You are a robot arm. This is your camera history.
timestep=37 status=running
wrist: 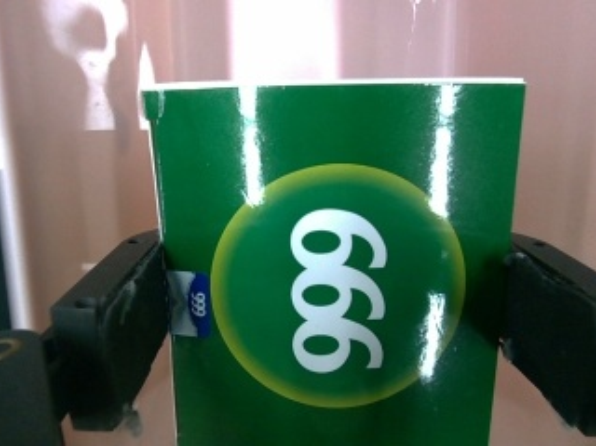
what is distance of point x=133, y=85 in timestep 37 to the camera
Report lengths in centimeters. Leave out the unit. 21.6
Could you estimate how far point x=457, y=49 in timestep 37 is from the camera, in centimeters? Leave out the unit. 21.2
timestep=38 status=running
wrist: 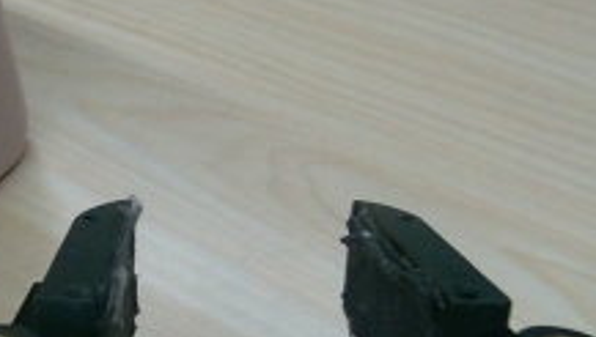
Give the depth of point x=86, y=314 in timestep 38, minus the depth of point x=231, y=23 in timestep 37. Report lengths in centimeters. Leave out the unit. -14.2
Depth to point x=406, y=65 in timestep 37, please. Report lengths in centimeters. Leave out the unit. 21.3
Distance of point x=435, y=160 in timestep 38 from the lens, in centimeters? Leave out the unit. 22.8
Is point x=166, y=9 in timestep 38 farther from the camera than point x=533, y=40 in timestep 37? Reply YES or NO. YES.
